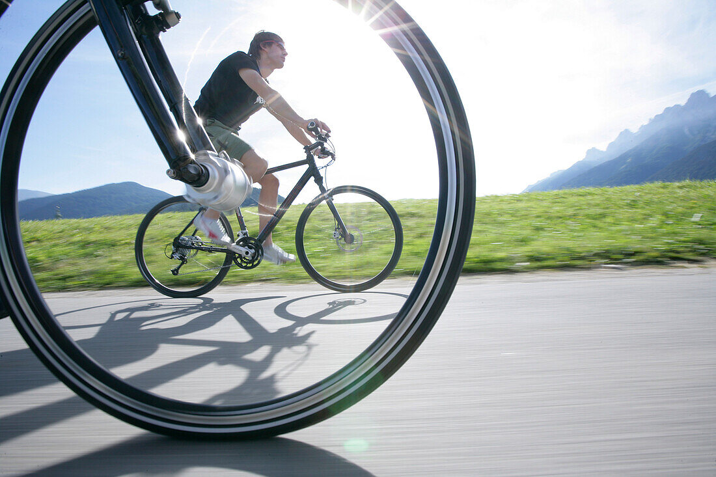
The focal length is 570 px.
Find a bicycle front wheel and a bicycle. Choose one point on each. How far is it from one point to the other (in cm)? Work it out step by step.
Bicycle front wheel: pixel (351, 246), depth: about 393.2 cm
Bicycle: pixel (317, 237), depth: about 382.9 cm
Difference in the image plane: about 23.8 cm
Depth difference = 393.2 - 382.9 = 10.3 cm
Straight-line distance = sqrt(difference in the image plane^2 + depth difference^2) = sqrt(23.8^2 + 10.3^2) = 25.9 cm
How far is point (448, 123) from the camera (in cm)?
171.2
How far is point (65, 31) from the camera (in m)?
1.82
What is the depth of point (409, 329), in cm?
172.7
